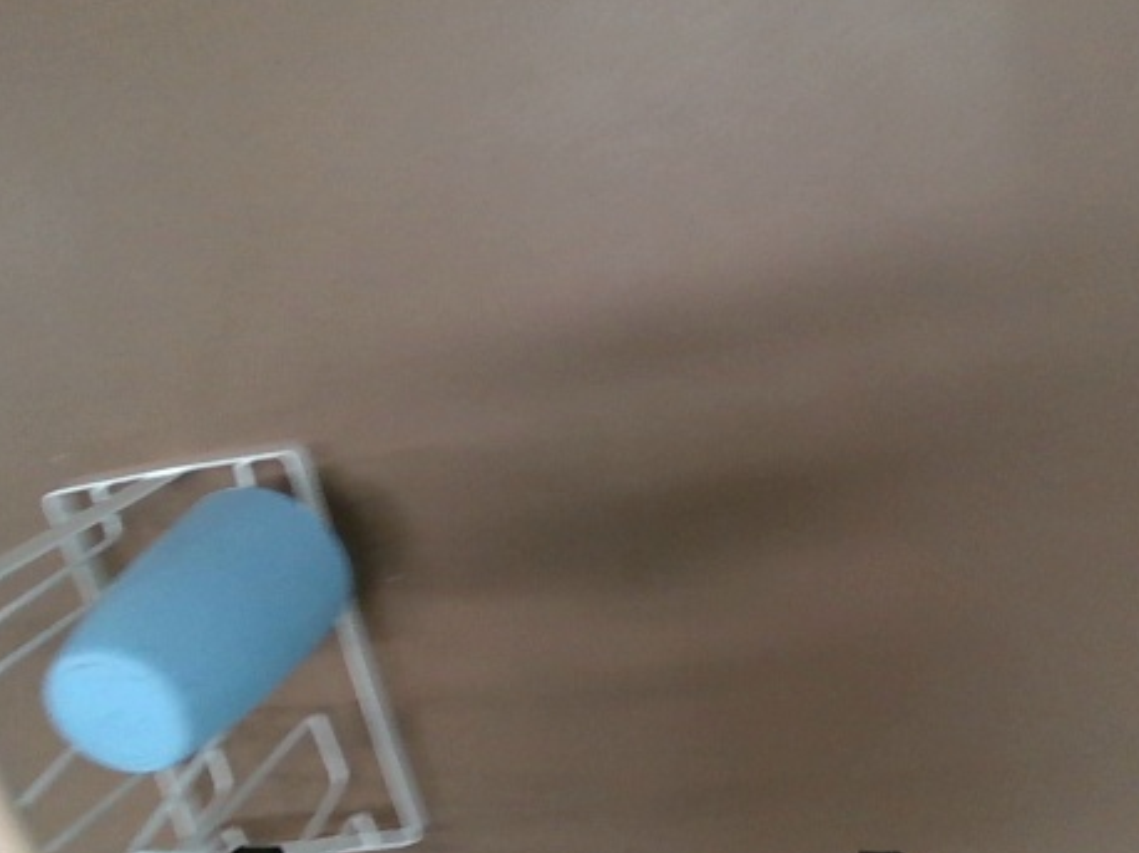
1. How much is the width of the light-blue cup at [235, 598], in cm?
7 cm.
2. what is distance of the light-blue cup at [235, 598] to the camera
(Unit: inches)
15 in.
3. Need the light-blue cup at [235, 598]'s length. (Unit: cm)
13 cm.
